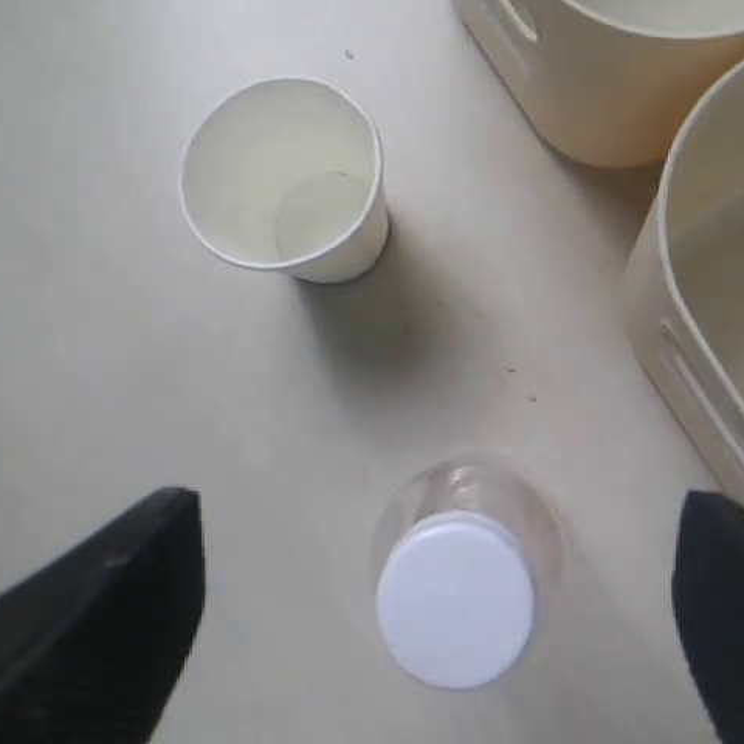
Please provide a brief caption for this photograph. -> Tabletop with cup, capped bottle and bins
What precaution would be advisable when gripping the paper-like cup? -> Grip it gently to avoid crushing it.
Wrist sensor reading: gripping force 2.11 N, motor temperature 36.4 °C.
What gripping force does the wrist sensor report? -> 2.11 N
To line the hand up with the white cap at 453,599, how far left or right, and how far up or down? Reply in plain English. -> That's 3 mm to the right and 51 mm down.
how far do the fingers have to go forward to get to the white cap at 453,599
Reply in plain English. -> About 49 mm, forward only.
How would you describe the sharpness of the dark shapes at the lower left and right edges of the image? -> The dark shapes at those edges appear blurred and out of focus.
